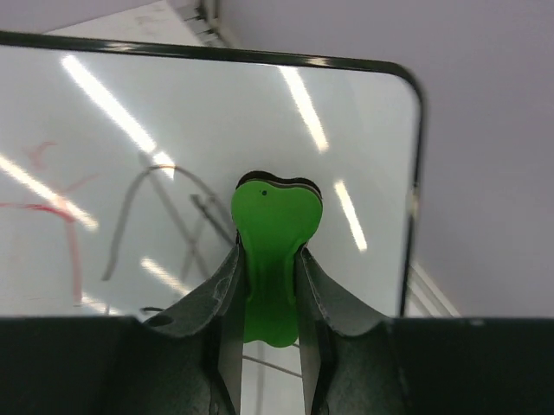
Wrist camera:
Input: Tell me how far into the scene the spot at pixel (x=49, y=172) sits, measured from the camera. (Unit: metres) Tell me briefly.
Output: About 0.15 metres from the camera.
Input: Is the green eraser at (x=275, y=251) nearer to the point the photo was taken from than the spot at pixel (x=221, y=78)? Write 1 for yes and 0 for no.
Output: 1
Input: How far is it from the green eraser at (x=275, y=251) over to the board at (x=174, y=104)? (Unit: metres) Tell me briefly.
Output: The distance is about 0.09 metres.
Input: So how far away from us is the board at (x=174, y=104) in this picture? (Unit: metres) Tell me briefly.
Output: Close to 0.16 metres.
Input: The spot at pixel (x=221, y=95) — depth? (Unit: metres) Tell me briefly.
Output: 0.16 metres from the camera.
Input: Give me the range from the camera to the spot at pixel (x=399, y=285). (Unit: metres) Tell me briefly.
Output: Approximately 0.19 metres.
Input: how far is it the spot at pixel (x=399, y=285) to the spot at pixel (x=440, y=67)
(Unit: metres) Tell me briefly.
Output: Estimated: 0.19 metres.
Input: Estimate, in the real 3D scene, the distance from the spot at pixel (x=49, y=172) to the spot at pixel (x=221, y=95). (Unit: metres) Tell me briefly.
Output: Estimated: 0.09 metres.
